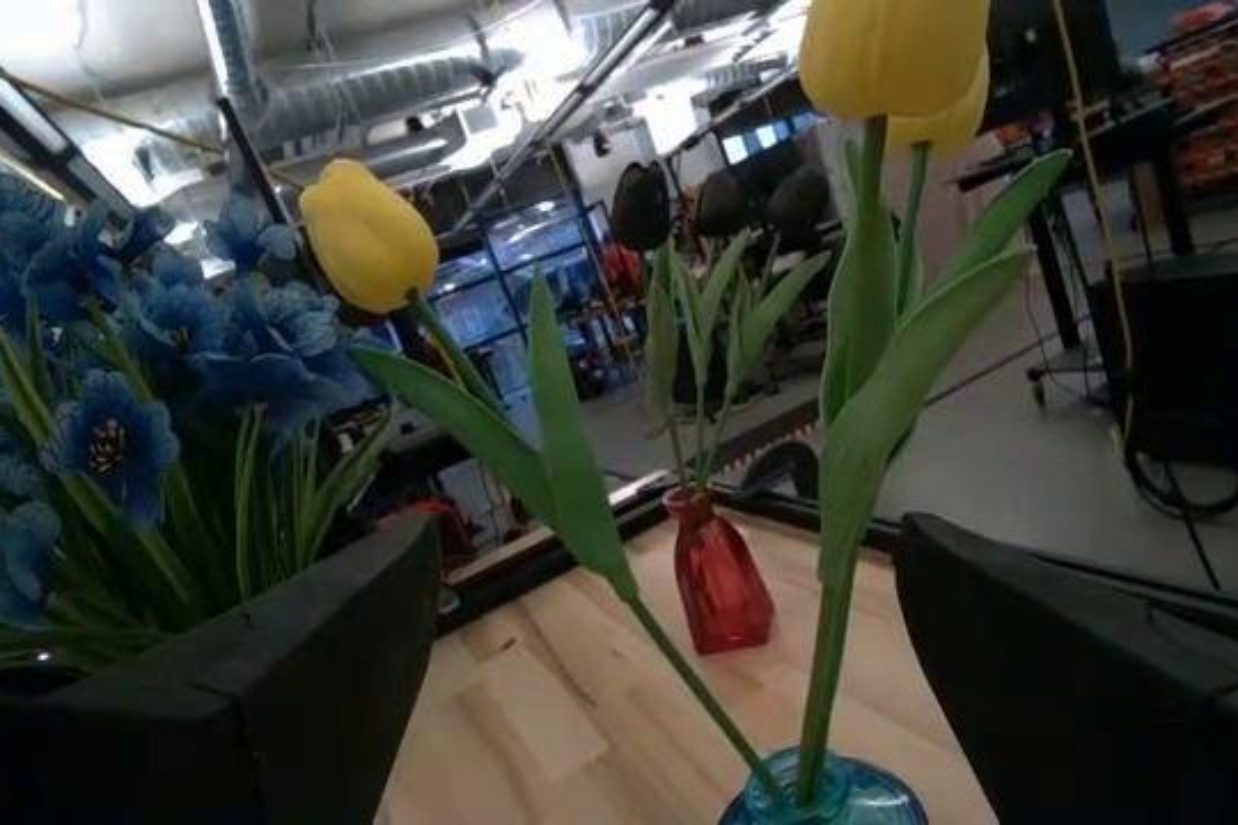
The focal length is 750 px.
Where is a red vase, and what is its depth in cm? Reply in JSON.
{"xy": [718, 576], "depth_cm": 50.0}
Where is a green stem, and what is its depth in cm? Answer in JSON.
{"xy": [743, 748], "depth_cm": 23.1}
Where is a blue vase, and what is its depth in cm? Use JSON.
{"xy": [851, 782], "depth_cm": 22.8}
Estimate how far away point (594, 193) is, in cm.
536.6
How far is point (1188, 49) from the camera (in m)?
2.839
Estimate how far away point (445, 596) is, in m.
0.745
